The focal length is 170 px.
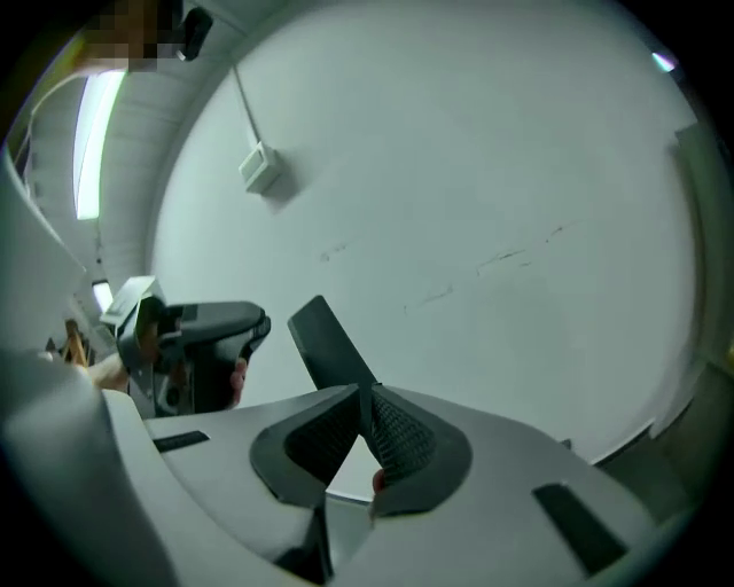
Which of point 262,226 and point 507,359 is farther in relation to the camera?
point 262,226

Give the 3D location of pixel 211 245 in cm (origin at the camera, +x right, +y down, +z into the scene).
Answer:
(-54.0, -16.8, 46.9)

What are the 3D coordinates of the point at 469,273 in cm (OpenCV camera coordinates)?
(16.5, -3.4, 25.6)

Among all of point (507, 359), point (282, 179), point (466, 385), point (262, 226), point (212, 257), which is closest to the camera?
point (507, 359)

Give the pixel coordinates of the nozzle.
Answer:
(332, 341)

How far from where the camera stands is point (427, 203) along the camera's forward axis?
25.5 centimetres

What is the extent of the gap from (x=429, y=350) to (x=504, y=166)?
344 mm

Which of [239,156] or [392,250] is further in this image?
[239,156]

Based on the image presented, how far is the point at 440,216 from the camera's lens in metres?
0.252

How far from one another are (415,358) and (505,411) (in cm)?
24.3

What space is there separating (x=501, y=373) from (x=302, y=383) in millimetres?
476

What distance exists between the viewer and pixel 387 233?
286 millimetres

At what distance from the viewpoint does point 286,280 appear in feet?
1.235

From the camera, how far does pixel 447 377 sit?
0.982 ft

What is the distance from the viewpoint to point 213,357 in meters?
0.136

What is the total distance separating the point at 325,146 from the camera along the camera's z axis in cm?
28.3

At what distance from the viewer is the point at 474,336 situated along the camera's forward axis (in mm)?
271

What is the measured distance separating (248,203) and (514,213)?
58.3cm
